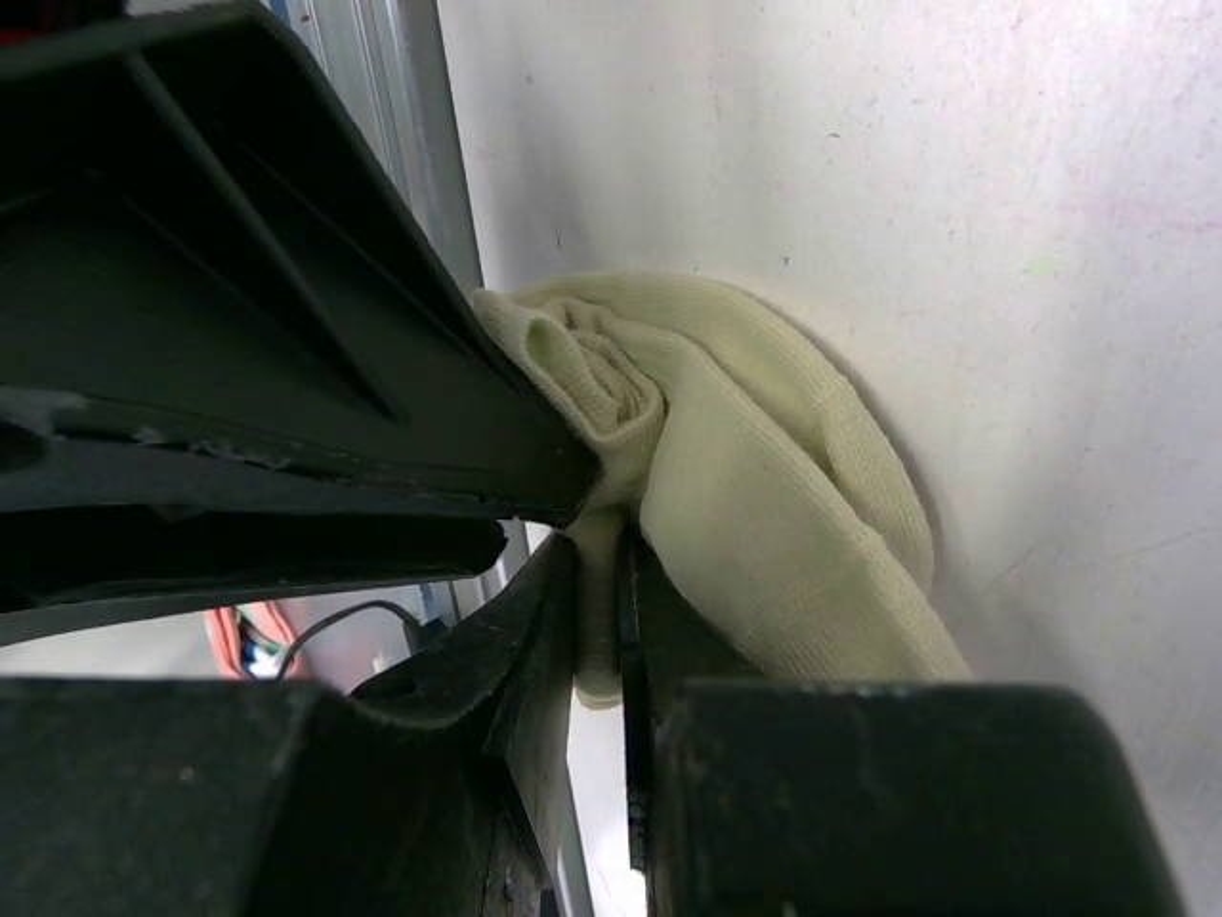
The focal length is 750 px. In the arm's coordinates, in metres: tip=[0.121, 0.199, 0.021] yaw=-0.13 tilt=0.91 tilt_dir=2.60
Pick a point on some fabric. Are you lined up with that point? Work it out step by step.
Fabric: at (770, 495)
Going straight down, the gripper lands at: (652, 520)
Offset right in the picture ≈ 0.040 m
Offset up in the picture ≈ 0.033 m
Picture right, in the arm's axes = (cos(yaw), sin(yaw)) = (cos(-0.13), sin(-0.13)) = (0.992, -0.130)
Picture up, in the arm's axes = (-sin(yaw), cos(yaw)) = (0.130, 0.992)
Move = offset right × picture right + offset up × picture up = 0.040 × (0.992, -0.130) + 0.033 × (0.130, 0.992) = (0.044, 0.028) m
Goal = tip + move = (0.121, 0.199) + (0.044, 0.028) = (0.165, 0.227) m
Length of the move = √(0.044² + 0.028²) = 0.052 m
Lined up (within 0.02 m)? 0.052 ≥ 0.02, so no
